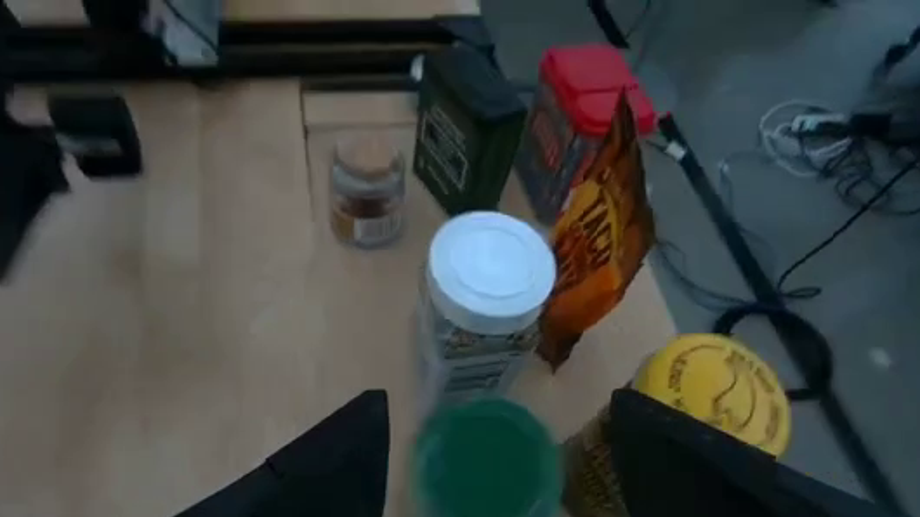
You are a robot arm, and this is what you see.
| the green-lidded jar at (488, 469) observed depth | 162mm. |
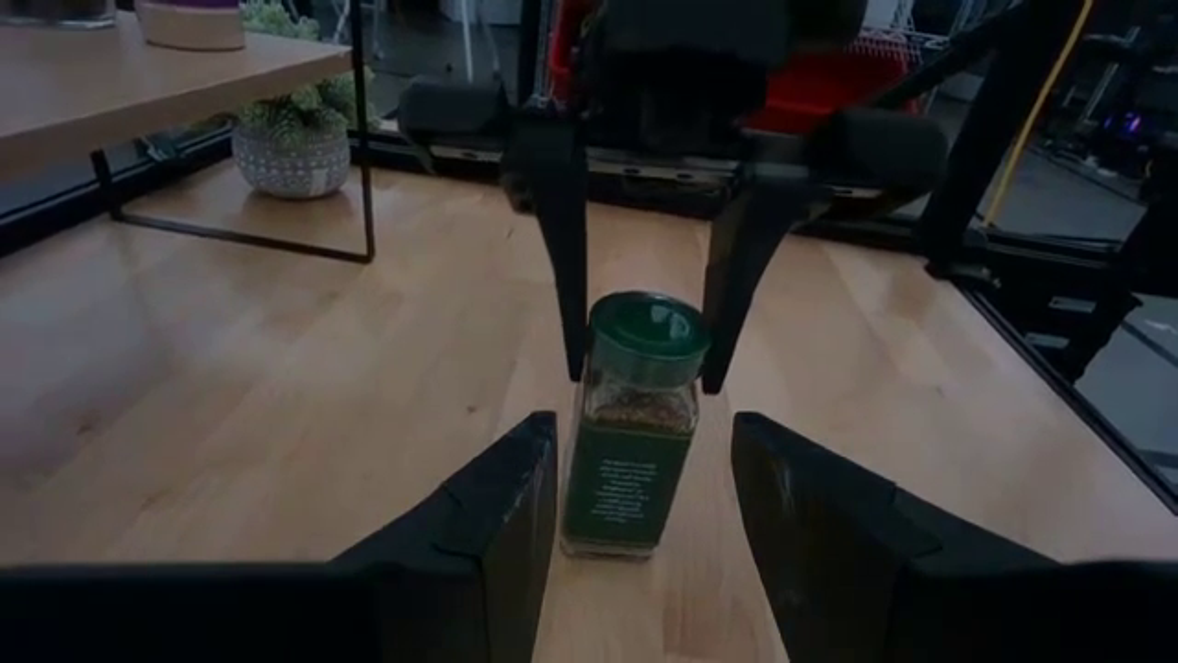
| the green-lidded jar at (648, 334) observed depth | 199mm. |
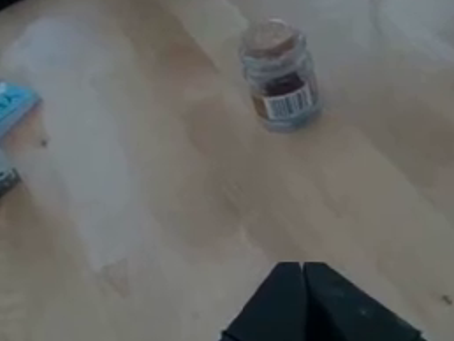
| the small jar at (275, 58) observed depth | 318mm. |
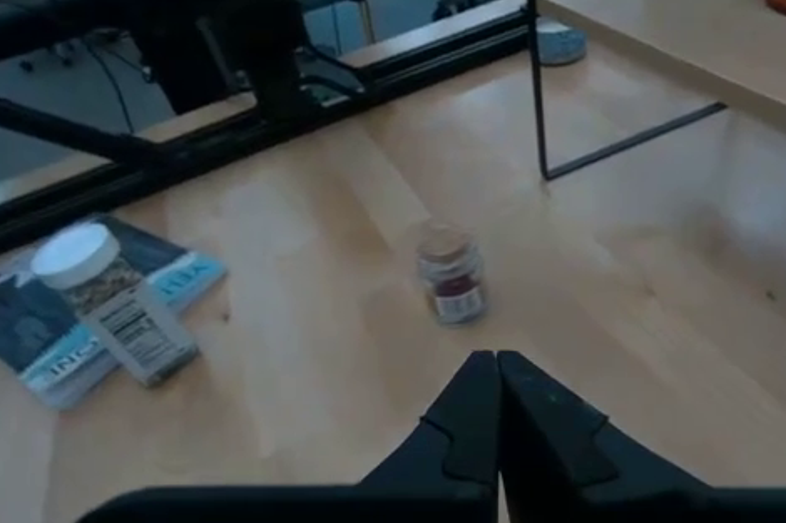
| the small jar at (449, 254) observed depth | 323mm. |
